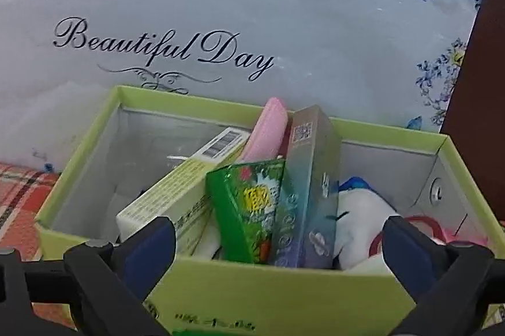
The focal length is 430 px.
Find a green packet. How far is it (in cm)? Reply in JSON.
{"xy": [246, 209], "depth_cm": 24.4}
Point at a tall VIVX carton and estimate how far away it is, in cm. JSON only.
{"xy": [310, 190], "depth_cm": 26.0}
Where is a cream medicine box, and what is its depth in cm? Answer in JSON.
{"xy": [169, 204], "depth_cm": 22.5}
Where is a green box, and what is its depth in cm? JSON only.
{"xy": [272, 291], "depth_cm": 20.5}
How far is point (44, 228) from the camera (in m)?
0.19
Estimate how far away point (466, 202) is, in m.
0.29
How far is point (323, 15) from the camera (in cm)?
30.5
